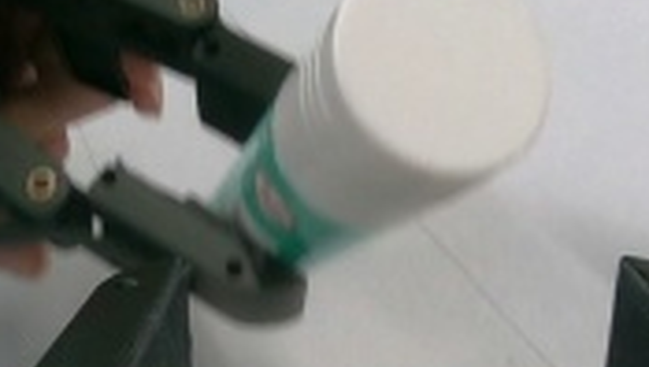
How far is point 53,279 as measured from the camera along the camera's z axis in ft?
0.990

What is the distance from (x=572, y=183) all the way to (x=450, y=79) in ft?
0.544

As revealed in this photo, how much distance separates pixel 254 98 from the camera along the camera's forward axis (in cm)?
16.5

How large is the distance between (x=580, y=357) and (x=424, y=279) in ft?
0.186

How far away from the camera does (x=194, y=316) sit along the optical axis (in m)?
0.266

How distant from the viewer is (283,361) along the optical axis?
240 millimetres

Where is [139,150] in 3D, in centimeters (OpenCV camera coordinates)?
(-8.1, -1.4, 35.9)

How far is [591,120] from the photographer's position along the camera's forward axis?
29.4cm

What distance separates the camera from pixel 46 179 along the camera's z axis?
0.145m

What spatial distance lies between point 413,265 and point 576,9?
159 millimetres

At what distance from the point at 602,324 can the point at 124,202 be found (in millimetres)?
142

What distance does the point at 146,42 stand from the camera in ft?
0.559

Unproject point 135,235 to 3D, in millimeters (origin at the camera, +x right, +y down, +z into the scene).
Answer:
(-34, 10, 145)

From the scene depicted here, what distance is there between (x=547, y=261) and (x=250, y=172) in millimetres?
136

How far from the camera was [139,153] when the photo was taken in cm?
35.7

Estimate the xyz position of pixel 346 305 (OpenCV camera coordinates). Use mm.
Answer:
(7, 39, 253)

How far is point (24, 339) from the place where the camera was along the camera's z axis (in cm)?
28.1
